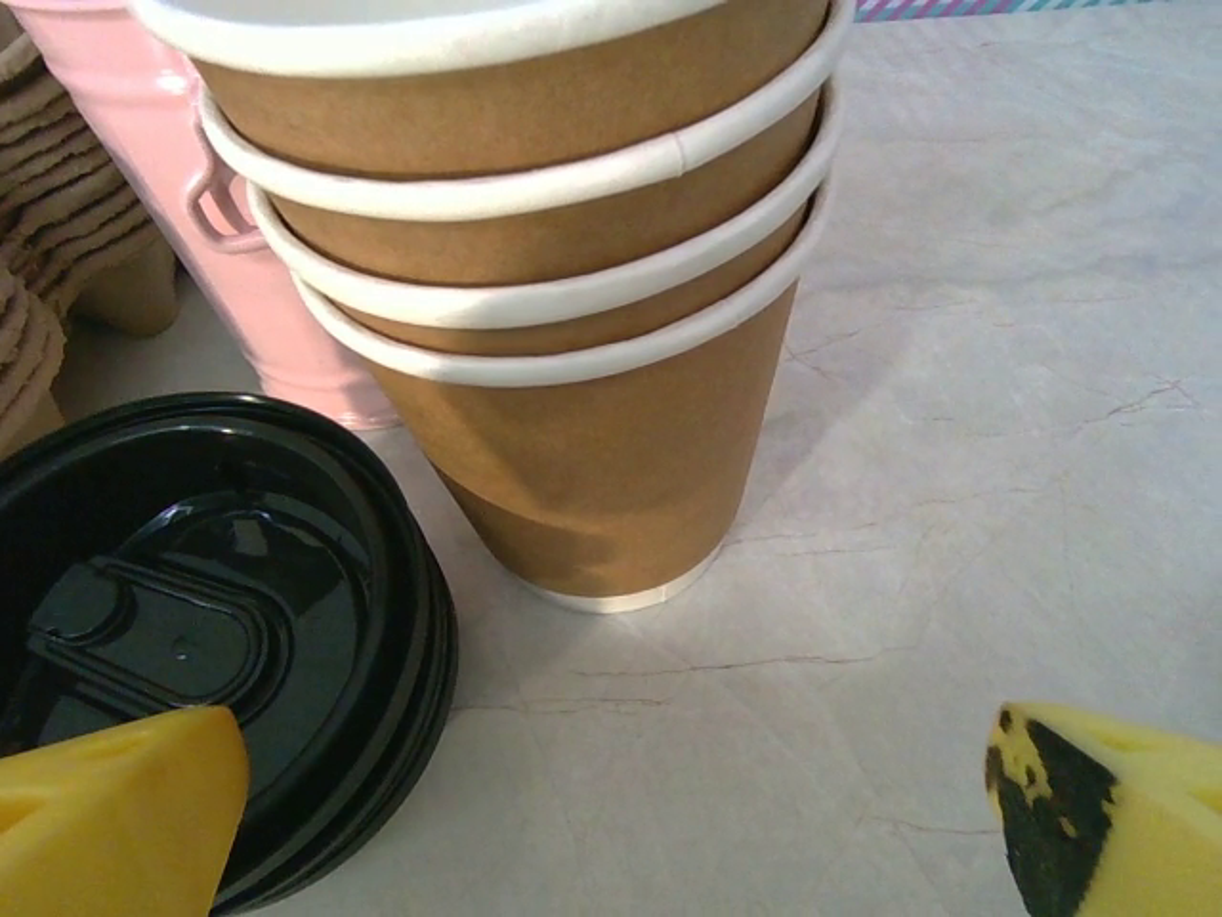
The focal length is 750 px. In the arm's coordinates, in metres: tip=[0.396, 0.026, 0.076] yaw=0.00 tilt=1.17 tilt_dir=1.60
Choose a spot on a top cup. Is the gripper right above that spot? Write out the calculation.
Top cup: pixel (426, 86)
Going straight down, the gripper lands at: (642, 864)
Error right in the image ≈ -0.010 m
Error up in the image ≈ 0.035 m
Image right, in the arm's axes = (cos(yaw), sin(yaw)) = (cos(0.00), sin(0.00)) = (1.000, 0.000)
Image up, in the arm's axes = (-sin(yaw), cos(yaw)) = (0.000, 1.000)
Move = error right × image right + error up × image up = -0.010 × (1.000, 0.000) + 0.035 × (0.000, 1.000) = (-0.010, 0.035) m
New position = tip + move = (0.396, 0.026) + (-0.010, 0.035) = (0.386, 0.061) m
Distance to move = √((-0.010)² + 0.035²) = 0.036 m
Lined up (within 0.02 m)? 0.036 ≥ 0.02, so no
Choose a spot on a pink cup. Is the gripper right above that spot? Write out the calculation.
Pink cup: pixel (128, 85)
Going straight down, the gripper lands at: (642, 864)
Error right in the image ≈ -0.085 m
Error up in the image ≈ 0.111 m
Image right, in the arm's axes = (cos(yaw), sin(yaw)) = (cos(0.00), sin(0.00)) = (1.000, 0.000)
Image up, in the arm's axes = (-sin(yaw), cos(yaw)) = (0.000, 1.000)
Move = error right × image right + error up × image up = -0.085 × (1.000, 0.000) + 0.111 × (0.000, 1.000) = (-0.085, 0.111) m
New position = tip + move = (0.396, 0.026) + (-0.085, 0.111) = (0.311, 0.137) m
Distance to move = √((-0.085)² + 0.111²) = 0.140 m
Lined up (within 0.02 m)? 0.140 ≥ 0.02, so no
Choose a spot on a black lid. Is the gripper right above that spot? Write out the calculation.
Black lid: pixel (210, 549)
Going straight down, the gripper lands at: (642, 864)
Error right in the image ≈ -0.081 m
Error up in the image ≈ 0.050 m
Image right, in the arm's axes = (cos(yaw), sin(yaw)) = (cos(0.00), sin(0.00)) = (1.000, 0.000)
Image up, in the arm's axes = (-sin(yaw), cos(yaw)) = (0.000, 1.000)
Move = error right × image right + error up × image up = -0.081 × (1.000, 0.000) + 0.050 × (0.000, 1.000) = (-0.081, 0.050) m
New position = tip + move = (0.396, 0.026) + (-0.081, 0.050) = (0.315, 0.076) m
Distance to move = √((-0.081)² + 0.050²) = 0.095 m
Lined up (within 0.02 m)? 0.095 ≥ 0.02, so no
